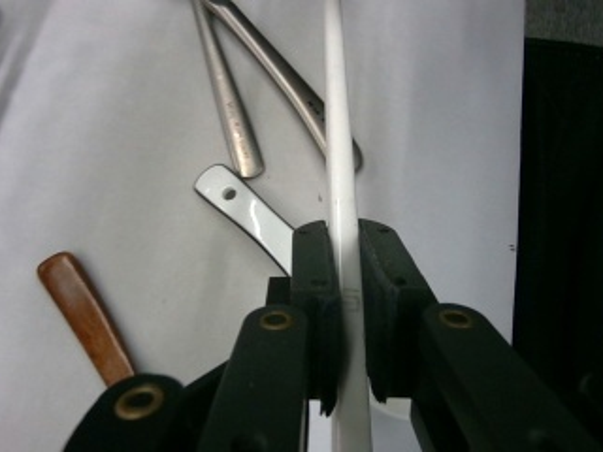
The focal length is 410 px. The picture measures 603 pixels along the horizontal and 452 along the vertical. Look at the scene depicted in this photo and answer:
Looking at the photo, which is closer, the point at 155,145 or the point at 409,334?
the point at 409,334

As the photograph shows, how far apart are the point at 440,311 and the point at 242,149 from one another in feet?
0.439

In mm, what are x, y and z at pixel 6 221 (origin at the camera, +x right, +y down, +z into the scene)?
(-129, -2, 179)

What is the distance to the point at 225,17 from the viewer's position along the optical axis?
19.9 centimetres

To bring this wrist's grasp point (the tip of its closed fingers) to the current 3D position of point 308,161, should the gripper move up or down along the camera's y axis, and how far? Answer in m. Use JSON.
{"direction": "up", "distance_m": 0.037}

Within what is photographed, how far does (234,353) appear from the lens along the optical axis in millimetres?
64

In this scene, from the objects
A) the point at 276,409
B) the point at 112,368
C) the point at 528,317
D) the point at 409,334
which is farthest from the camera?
the point at 528,317

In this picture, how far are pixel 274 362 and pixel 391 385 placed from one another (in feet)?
0.096

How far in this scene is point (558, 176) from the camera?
22.2cm

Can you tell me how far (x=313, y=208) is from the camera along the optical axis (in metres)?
0.181

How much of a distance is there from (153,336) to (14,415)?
0.192 ft

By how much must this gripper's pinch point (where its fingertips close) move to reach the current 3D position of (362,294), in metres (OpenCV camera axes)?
(0.003, 0.008, -0.018)

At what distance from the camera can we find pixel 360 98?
7.72 inches

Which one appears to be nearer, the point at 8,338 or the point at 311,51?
the point at 8,338

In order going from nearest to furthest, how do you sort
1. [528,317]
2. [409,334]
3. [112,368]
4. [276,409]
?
[276,409] < [409,334] < [112,368] < [528,317]

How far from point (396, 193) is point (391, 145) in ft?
0.077

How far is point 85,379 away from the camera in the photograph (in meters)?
0.161

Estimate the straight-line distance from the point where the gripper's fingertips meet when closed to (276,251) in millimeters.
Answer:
53

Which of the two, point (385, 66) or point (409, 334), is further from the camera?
point (385, 66)

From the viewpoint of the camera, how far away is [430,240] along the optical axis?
0.176 meters

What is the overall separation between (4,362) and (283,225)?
4.85 inches

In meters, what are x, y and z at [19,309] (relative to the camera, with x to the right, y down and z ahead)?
(-0.116, 0.034, 0.168)

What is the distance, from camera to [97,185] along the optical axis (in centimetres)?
18.3

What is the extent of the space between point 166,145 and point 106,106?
0.037 meters

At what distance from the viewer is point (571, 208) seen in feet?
0.700

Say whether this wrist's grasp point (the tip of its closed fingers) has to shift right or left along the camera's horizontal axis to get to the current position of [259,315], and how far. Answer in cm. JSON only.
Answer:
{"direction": "left", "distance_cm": 1.9}

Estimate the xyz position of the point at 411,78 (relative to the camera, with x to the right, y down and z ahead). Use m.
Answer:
(0.054, -0.073, 0.200)
